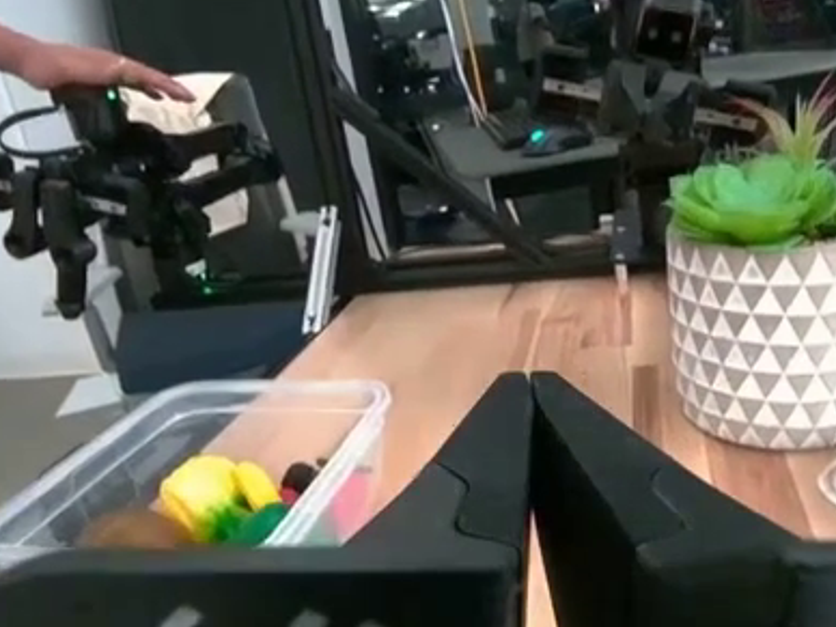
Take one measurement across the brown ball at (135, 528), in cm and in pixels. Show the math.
Real span ≈ 5.5 cm
Opposite edges: (85, 528), (186, 528)
Span in pixels = 186 - 85 = 101 px
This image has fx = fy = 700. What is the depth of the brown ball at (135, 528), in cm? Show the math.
Depth = focal length · real span / span in pixels = 700 · 5.5 / 101 = 38.1 cm
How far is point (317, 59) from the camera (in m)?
0.760
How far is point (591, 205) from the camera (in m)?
1.164
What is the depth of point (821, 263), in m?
0.371
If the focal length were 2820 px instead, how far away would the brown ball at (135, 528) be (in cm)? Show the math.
Depth = focal length · real span / span in pixels = 2820 · 5.5 / 101 = 153.6 cm
